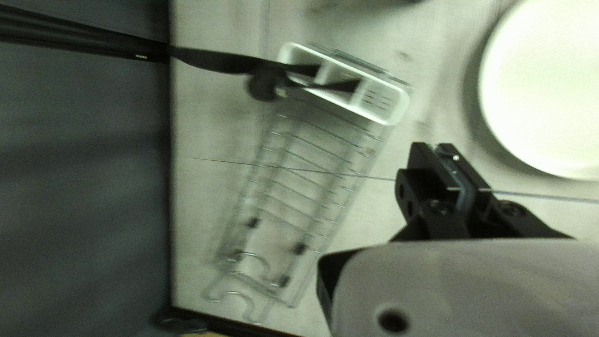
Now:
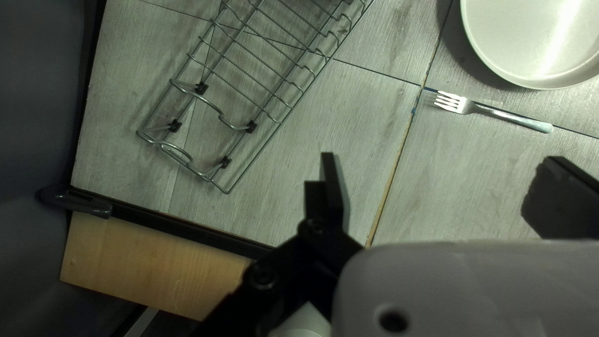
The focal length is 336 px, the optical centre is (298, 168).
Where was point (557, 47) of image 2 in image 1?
out of view
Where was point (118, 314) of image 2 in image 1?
out of view
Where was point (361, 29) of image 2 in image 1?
[386, 146]
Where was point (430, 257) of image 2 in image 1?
on the gripper
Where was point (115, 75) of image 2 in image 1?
[188, 218]
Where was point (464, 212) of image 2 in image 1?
hidden
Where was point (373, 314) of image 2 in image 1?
on the gripper
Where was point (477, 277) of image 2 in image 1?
on the gripper
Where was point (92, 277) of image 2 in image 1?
out of view
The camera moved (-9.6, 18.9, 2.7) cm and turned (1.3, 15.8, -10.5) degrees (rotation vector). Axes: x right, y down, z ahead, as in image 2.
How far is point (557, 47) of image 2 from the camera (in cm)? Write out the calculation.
Match in image 1: out of view, so can't triangulate
Estimated depth ≈ 46.9 cm
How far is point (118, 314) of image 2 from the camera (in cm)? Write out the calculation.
Match in image 1: out of view, so can't triangulate
Estimated depth ≈ 71.9 cm
